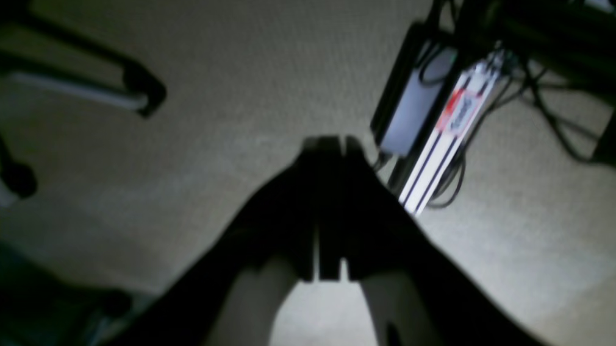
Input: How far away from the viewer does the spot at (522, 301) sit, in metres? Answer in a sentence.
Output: The spot at (522, 301) sits 0.850 m from the camera.
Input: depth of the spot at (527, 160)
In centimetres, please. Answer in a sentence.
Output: Relative to the camera, the spot at (527, 160) sits at a depth of 64.9 cm.
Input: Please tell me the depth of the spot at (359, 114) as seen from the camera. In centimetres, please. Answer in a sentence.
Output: The camera sees the spot at (359, 114) at a depth of 63.8 cm.
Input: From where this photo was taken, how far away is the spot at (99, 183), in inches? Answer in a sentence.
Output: The spot at (99, 183) has a depth from the camera of 31.4 in.
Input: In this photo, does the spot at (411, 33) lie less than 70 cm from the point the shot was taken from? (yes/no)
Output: yes
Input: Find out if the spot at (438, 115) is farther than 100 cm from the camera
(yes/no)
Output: no
